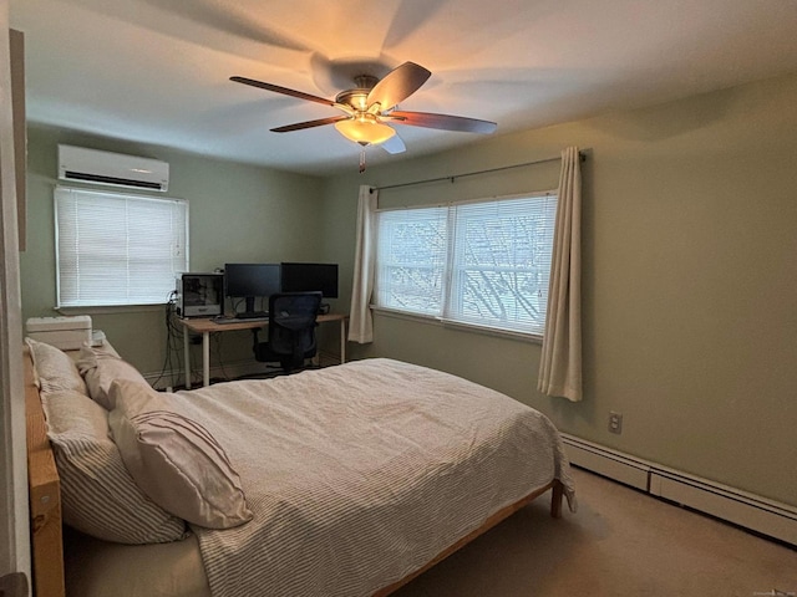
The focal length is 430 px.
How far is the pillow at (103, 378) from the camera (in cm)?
183.6
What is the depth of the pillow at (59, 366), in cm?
178.4
